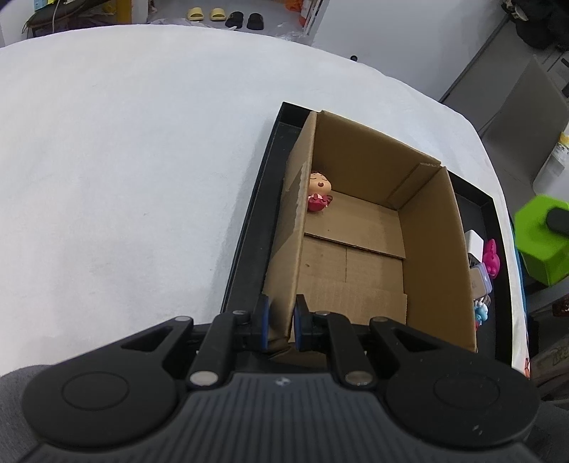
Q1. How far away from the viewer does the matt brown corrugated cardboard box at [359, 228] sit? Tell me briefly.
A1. 11.2 inches.

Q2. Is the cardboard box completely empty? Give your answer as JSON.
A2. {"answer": "no"}

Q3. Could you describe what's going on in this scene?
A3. An open cardboard box sits in a black tray on a white table, with a small doll-like item inside it. Other small colourful objects lie in the tray to the right of the box, and a bright green object is at the right edge of the view. Black gripper parts fill the bottom of the photo, and some footwear is on the floor beyond the table.

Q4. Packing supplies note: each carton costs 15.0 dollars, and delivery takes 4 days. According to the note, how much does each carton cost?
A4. Each carton costs 15.0 dollars.

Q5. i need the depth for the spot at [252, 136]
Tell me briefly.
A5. Around 12.6 inches.

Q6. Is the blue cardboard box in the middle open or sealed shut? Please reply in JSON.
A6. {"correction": "the cardboard box is brown, not blue", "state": "open"}

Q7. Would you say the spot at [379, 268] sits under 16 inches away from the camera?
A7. yes

